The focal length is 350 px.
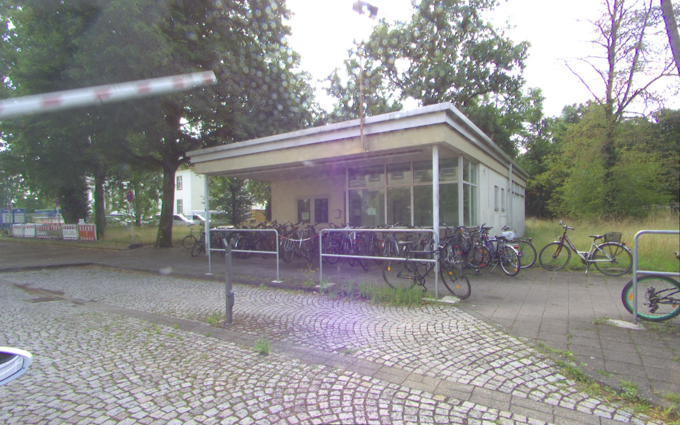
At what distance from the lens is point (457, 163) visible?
11310mm

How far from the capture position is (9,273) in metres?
11.3

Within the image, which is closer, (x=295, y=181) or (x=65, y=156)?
(x=295, y=181)

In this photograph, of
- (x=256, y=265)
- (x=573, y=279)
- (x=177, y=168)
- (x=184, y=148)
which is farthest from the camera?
(x=177, y=168)

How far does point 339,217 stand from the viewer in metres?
14.3

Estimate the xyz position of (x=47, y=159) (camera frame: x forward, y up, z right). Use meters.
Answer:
(21.38, 3.53, -17.98)

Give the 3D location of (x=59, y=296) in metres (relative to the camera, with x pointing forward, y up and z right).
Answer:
(7.94, -1.70, -6.41)

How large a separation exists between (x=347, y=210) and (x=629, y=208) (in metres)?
18.1

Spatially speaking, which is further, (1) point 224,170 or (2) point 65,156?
(2) point 65,156

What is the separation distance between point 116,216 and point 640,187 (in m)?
49.1

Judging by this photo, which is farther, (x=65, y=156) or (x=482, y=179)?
(x=65, y=156)

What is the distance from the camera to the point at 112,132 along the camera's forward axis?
44.3 feet

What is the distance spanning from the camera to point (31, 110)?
11.1 feet

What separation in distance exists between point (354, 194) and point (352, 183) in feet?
1.21

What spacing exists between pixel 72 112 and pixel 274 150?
24.5 feet

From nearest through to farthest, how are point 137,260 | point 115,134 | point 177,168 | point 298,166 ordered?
point 298,166 < point 137,260 < point 115,134 < point 177,168

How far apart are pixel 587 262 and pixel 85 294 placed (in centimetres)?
1135

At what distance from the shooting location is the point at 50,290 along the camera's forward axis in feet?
28.7

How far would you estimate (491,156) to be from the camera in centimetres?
1262

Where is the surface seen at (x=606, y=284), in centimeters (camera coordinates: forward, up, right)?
(676, -122, 517)

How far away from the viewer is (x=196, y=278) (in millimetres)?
9132

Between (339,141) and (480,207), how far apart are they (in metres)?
5.23

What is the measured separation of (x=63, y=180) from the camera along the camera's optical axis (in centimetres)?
2719
